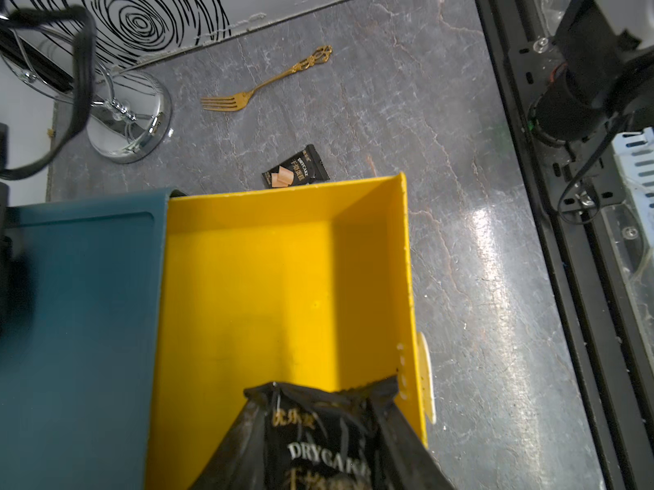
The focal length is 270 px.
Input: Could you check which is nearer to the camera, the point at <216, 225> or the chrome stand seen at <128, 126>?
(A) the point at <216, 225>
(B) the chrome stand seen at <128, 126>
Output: A
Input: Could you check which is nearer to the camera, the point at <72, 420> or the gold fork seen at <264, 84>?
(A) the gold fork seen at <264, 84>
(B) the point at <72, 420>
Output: B
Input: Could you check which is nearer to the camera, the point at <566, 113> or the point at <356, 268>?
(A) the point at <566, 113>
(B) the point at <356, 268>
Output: B
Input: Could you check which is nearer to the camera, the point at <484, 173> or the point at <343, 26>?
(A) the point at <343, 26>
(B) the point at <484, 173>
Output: B
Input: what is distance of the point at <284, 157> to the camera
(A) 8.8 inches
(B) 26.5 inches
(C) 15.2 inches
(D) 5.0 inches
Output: C
